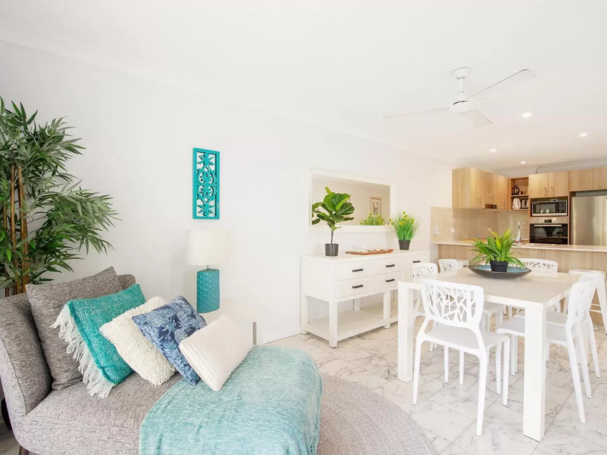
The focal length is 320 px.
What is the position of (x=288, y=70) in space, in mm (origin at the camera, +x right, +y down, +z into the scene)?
(-118, -1256, 2575)

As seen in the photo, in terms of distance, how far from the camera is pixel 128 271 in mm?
2454

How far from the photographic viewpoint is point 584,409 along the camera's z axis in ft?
7.14

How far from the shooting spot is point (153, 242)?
258 cm

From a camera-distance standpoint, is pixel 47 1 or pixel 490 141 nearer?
pixel 47 1

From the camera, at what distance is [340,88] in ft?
9.58

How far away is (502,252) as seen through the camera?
2.71 meters

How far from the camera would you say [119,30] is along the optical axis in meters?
2.05

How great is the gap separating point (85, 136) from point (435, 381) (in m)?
3.22

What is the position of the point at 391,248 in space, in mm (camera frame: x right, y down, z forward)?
(1284, 307, 4741)

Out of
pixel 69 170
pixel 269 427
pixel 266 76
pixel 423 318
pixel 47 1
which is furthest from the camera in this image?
pixel 423 318

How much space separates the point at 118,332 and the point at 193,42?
1890 mm

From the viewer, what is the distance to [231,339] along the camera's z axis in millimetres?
1708

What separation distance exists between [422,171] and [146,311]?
4.77 meters

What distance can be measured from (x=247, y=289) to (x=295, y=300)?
665mm

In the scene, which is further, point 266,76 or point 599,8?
point 266,76

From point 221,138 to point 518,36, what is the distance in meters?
2.36

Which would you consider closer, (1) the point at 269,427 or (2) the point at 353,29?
(1) the point at 269,427

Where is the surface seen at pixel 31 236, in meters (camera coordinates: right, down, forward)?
(-1.78, 0.06, 2.09)

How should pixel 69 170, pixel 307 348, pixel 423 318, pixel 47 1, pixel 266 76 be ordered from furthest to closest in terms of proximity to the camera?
pixel 423 318 → pixel 307 348 → pixel 266 76 → pixel 69 170 → pixel 47 1

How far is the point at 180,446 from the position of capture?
1200 mm

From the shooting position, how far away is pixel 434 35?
2.10 m

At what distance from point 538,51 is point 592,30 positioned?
0.97 feet
